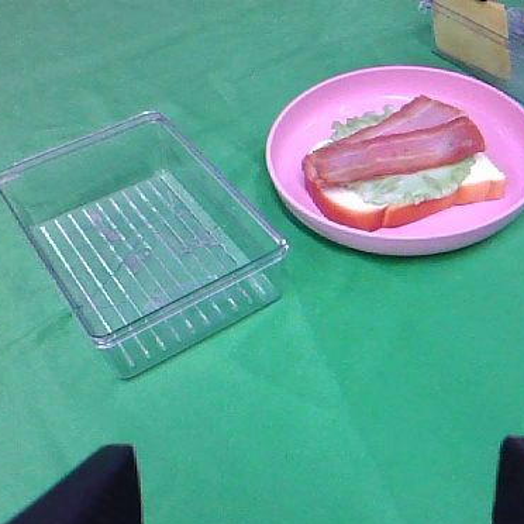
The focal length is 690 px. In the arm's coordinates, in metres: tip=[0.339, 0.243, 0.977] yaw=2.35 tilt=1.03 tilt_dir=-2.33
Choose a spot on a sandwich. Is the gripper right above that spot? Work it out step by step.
Sandwich: at (390, 168)
Spot straight below the gripper: below the image
Gap right in the image ≈ 0.050 m
Gap up in the image ≈ 0.348 m
Image right, in the arm's axes = (cos(yaw), sin(yaw)) = (cos(2.35), sin(2.35)) = (-0.703, 0.711)
Image up, in the arm's axes = (-sin(yaw), cos(yaw)) = (-0.711, -0.703)
Move = gap right × image right + gap up × image up = 0.050 × (-0.703, 0.711) + 0.348 × (-0.711, -0.703) = (-0.283, -0.209) m
Target = tip + move = (0.339, 0.243) + (-0.283, -0.209) = (0.056, 0.034) m
Distance to move = √((-0.283)² + (-0.209)²) = 0.352 m
Lined up (within 0.02 m)? 0.352 ≥ 0.02, so no
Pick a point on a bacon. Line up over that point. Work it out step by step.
Bacon: at (350, 161)
Spot straight below the gripper: below the image
Gap right in the image ≈ 0.020 m
Gap up in the image ≈ 0.357 m
Image right, in the arm's axes = (cos(yaw), sin(yaw)) = (cos(2.35), sin(2.35)) = (-0.703, 0.711)
Image up, in the arm's axes = (-sin(yaw), cos(yaw)) = (-0.711, -0.703)
Move = gap right × image right + gap up × image up = 0.020 × (-0.703, 0.711) + 0.357 × (-0.711, -0.703) = (-0.268, -0.237) m
Target = tip + move = (0.339, 0.243) + (-0.268, -0.237) = (0.071, 0.006) m
Distance to move = √((-0.268)² + (-0.237)²) = 0.358 m
Lined up before the move (within 0.02 m)? 0.358 ≥ 0.02, so no
